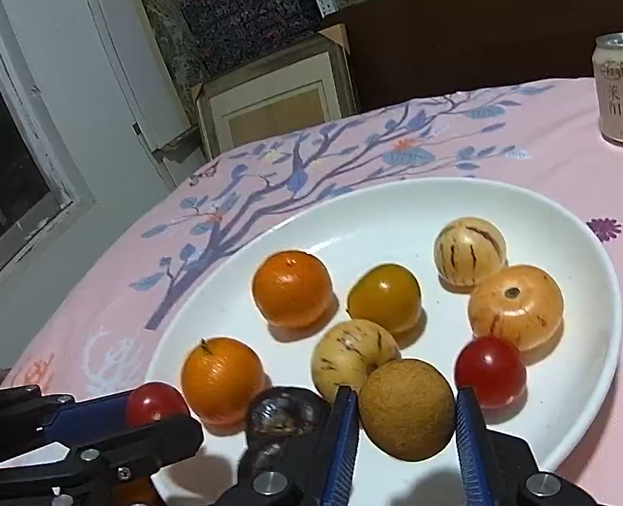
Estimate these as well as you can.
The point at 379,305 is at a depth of 218 mm.
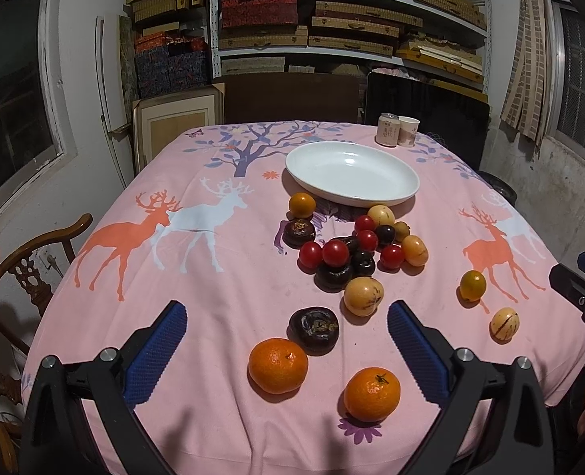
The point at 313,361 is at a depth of 204 mm.
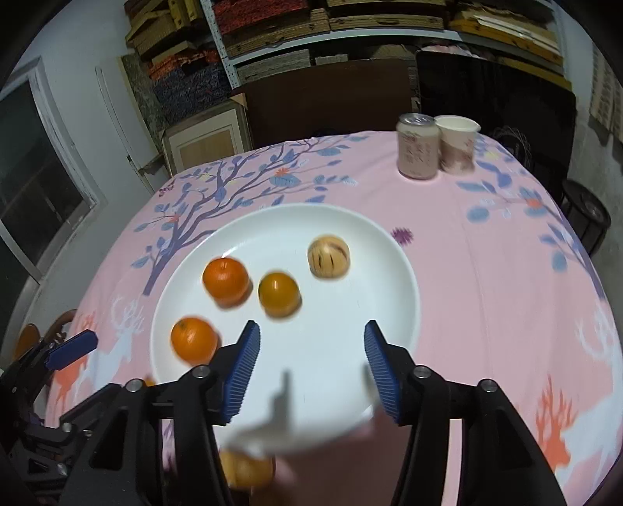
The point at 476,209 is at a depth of 258 mm.
